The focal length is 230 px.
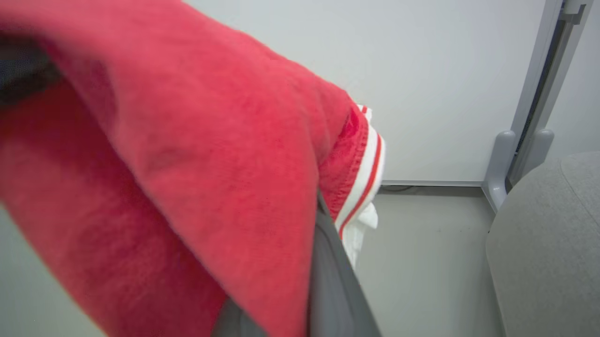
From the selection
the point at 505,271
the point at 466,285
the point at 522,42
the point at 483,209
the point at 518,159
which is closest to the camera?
the point at 505,271

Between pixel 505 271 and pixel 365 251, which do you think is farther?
pixel 365 251

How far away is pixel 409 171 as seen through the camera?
2.188 feet

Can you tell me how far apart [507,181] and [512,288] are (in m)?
0.407

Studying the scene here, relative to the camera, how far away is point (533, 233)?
0.958 ft

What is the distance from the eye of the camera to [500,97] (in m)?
0.491

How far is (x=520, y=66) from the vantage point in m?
0.448

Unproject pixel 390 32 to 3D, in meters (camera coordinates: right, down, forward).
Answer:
(0.199, -0.290, 0.480)

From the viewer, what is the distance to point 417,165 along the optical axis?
648mm

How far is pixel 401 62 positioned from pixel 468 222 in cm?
47.3

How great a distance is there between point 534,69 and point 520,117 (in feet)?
0.367

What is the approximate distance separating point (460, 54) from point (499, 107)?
162 mm

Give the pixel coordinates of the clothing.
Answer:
[187, 178]

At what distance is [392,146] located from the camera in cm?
63.4

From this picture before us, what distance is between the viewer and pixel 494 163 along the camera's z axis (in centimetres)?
58.2

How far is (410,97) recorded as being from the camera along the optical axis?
546 mm

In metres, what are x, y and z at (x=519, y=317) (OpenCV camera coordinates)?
(0.304, 0.205, 0.290)

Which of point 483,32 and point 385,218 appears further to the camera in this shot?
point 385,218
